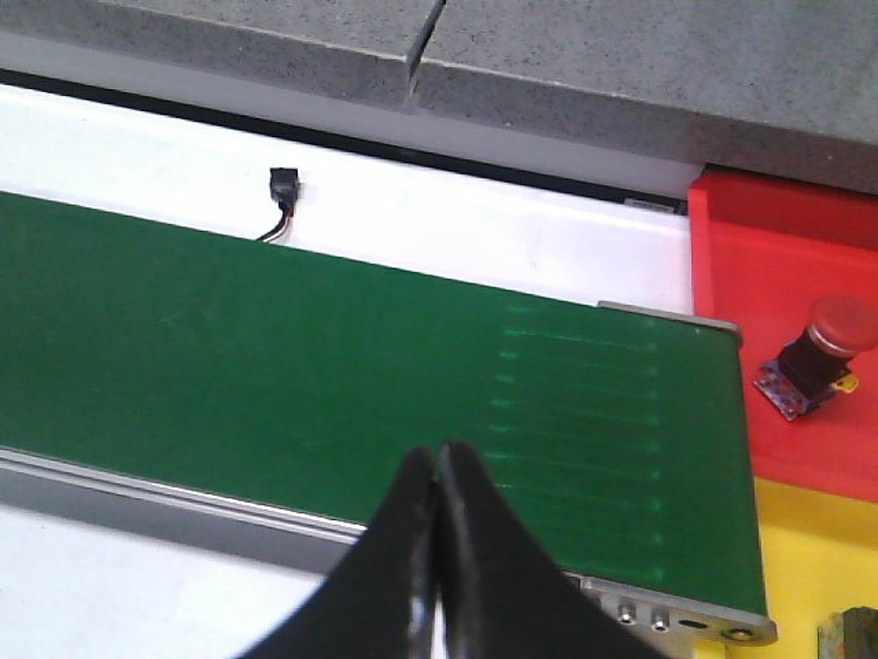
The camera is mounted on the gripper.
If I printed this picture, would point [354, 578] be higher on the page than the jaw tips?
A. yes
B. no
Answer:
B. no
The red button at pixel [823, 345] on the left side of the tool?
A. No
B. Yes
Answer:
A. No
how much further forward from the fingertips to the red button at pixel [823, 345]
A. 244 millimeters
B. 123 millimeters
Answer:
A. 244 millimeters
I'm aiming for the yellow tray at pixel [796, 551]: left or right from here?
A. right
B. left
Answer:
A. right
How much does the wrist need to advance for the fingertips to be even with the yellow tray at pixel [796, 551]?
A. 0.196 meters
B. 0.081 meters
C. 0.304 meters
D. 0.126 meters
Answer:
A. 0.196 meters
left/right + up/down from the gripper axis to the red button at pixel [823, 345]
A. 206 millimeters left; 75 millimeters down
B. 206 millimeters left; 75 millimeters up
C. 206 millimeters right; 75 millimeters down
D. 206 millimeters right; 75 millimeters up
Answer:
C. 206 millimeters right; 75 millimeters down
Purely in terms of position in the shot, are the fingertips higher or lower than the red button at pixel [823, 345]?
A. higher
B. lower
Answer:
B. lower
